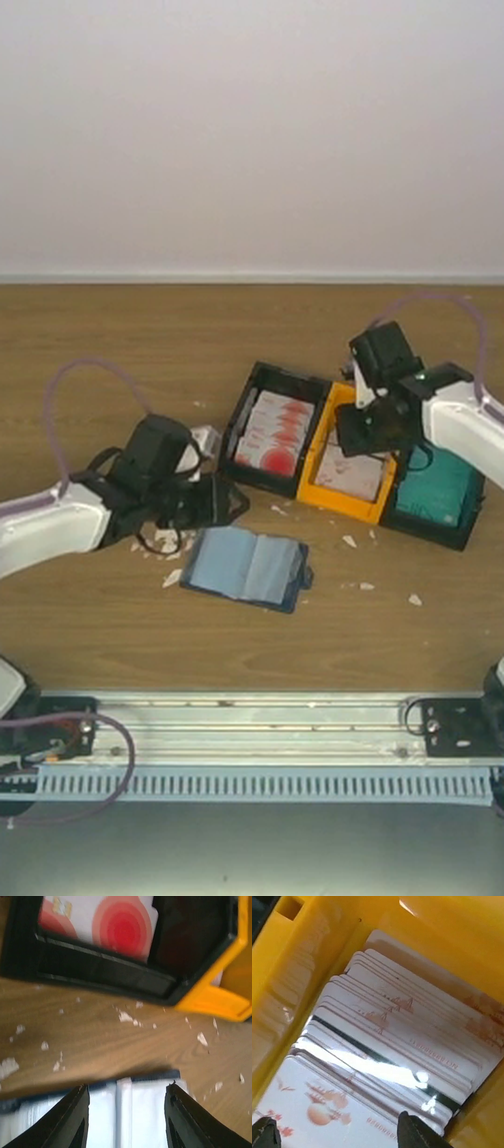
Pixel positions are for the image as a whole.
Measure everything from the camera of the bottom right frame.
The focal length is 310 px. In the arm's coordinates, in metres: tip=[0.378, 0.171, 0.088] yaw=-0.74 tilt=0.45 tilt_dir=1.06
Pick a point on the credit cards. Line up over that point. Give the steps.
Credit cards: pixel (399, 1065)
Where the gripper would land: (351, 1091)
Error right in the picture ≈ 0.024 m
Error up in the picture ≈ 0.012 m
Picture right, in the arm's axes = (cos(yaw), sin(yaw)) = (cos(-0.74), sin(-0.74)) = (0.738, -0.674)
Picture up, in the arm's axes = (-sin(yaw), cos(yaw)) = (0.674, 0.738)
Move = error right * picture right + error up * picture up = 0.024 * (0.738, -0.674) + 0.012 * (0.674, 0.738) = (0.026, -0.007) m
Goal = tip + move = (0.378, 0.171) + (0.026, -0.007) = (0.404, 0.164) m
Distance to move = sqrt(0.026^2 + (-0.007)^2) = 0.027 m
Lined up before the move (within 0.02 m)? 0.027 >= 0.02, so no
